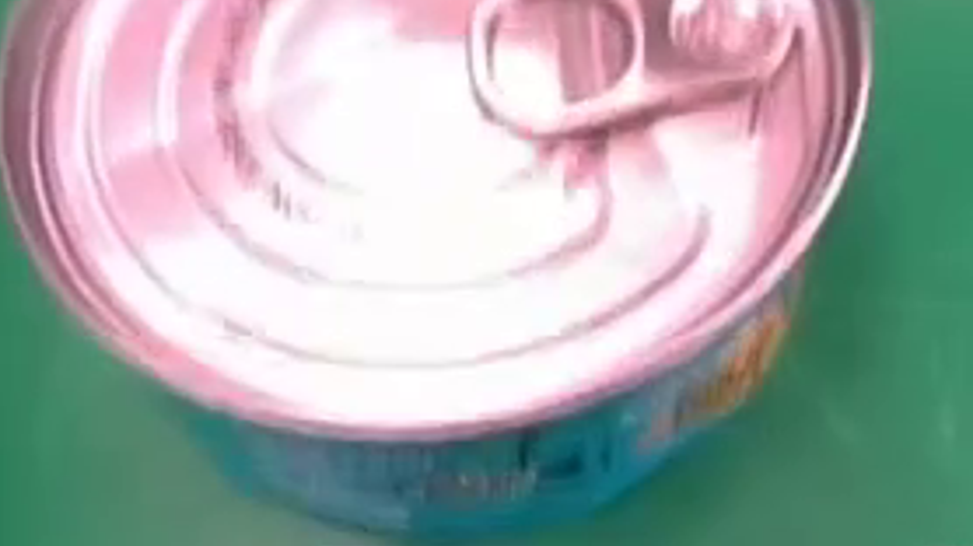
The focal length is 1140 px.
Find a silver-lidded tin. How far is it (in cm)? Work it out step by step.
Pixel: (435, 85)
Endpoints: (1, 155), (848, 155)
Apparent span = 848 − 1 = 847 px
True span ≈ 8.2 cm
Distance = focal length × true span ÷ apparent span = 1140 × 8.2 ÷ 847 = 11.0 cm
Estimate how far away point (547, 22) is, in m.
0.12
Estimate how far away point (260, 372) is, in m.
0.10
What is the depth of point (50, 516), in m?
0.13
